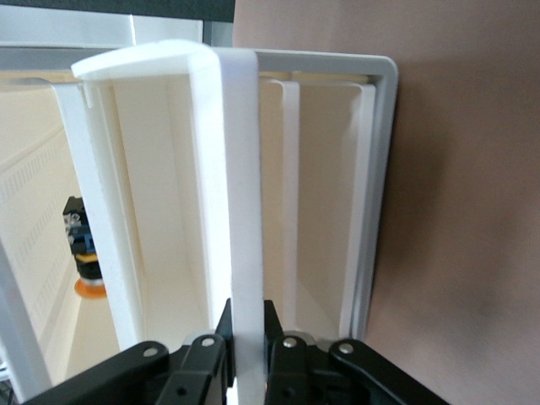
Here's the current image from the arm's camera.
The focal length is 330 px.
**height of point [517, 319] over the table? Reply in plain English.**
Its height is 0.0 in.

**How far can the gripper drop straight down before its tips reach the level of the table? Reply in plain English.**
The tips are 6.0 in up.

